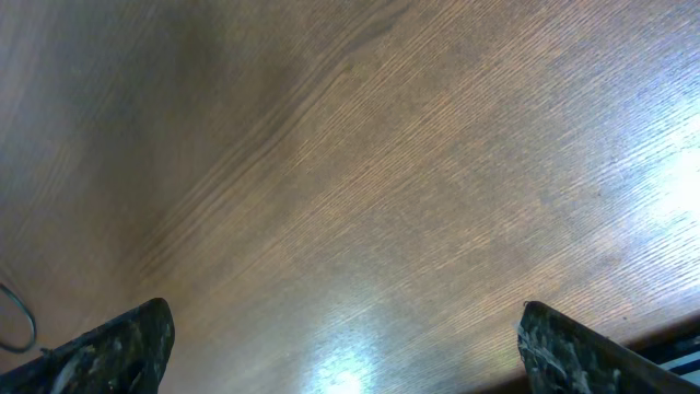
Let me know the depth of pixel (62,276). ~51.4 cm
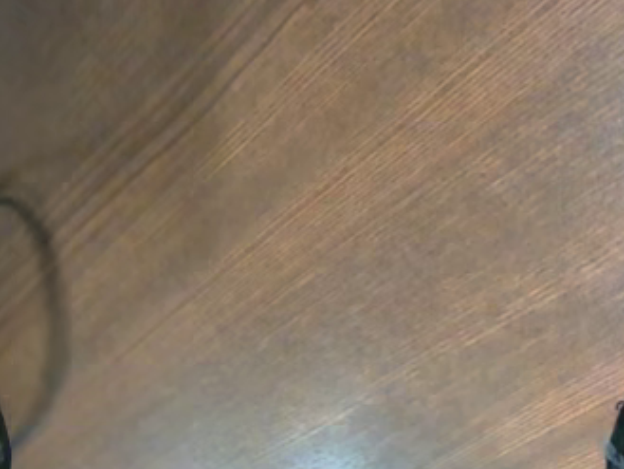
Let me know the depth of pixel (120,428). ~42.0 cm
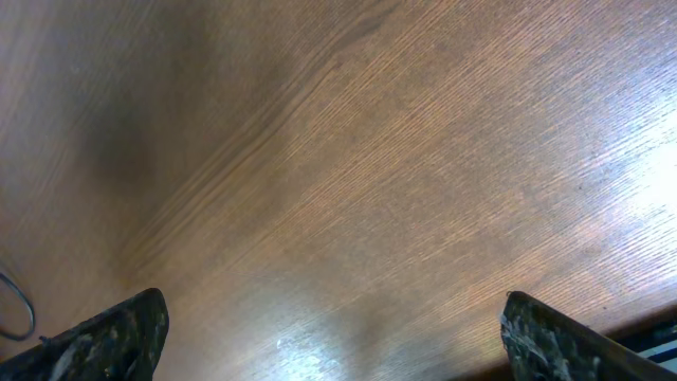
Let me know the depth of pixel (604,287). ~27.1 cm
